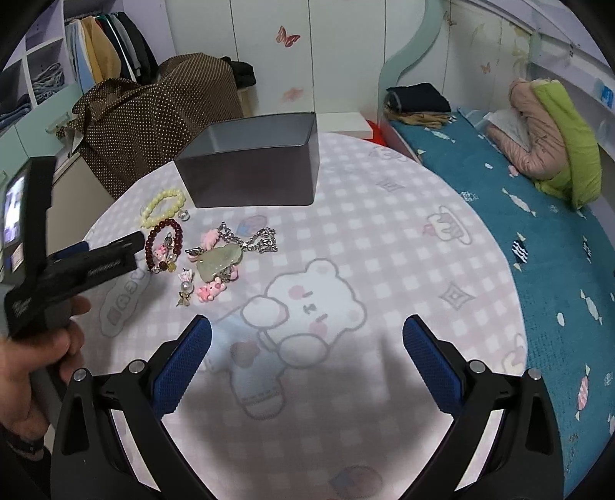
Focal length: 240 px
> Relative to the camera, is point [149, 327] farther off than point [339, 94]?
No
> Looking from the camera, how much further away is point [425, 67] than point [503, 284]?
Around 758 mm
> Please determine whether point [291, 117] is closer to the camera than point [216, 314].
No
